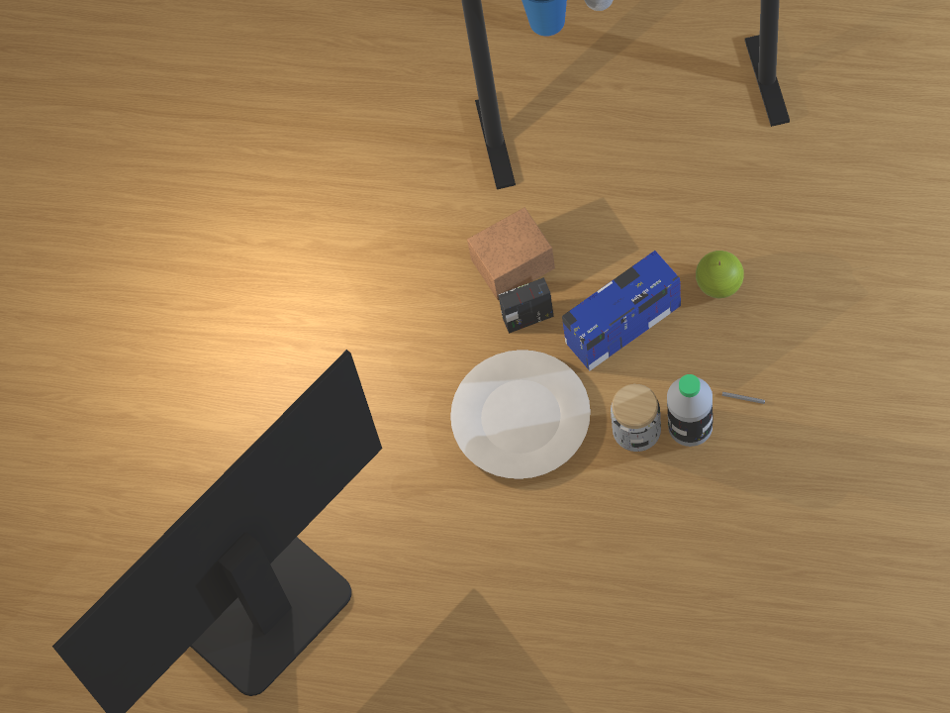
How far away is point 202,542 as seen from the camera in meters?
3.181

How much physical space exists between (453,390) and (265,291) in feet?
1.112

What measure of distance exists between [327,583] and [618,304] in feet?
1.923

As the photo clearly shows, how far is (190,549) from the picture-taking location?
3165 millimetres

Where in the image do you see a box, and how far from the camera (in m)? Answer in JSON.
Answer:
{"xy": [621, 310], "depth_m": 3.559}

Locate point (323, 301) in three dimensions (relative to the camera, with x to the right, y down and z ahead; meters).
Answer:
(-0.231, -0.084, 3.716)

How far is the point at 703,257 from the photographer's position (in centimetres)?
363.2

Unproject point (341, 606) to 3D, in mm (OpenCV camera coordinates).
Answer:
(-191, 358, 3501)

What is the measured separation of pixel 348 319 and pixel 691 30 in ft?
2.362

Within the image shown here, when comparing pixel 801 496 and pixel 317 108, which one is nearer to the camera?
pixel 801 496

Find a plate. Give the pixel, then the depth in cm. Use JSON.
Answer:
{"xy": [520, 414], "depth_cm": 360.5}

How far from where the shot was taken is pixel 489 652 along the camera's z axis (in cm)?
346.3

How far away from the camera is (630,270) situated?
3584 millimetres

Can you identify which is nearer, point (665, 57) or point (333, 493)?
point (333, 493)

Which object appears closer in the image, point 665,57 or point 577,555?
point 577,555

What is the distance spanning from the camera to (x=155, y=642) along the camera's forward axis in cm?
326.9

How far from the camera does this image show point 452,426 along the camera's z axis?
11.796 feet

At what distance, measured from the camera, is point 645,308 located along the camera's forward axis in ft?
11.740

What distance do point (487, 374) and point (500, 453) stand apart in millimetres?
126
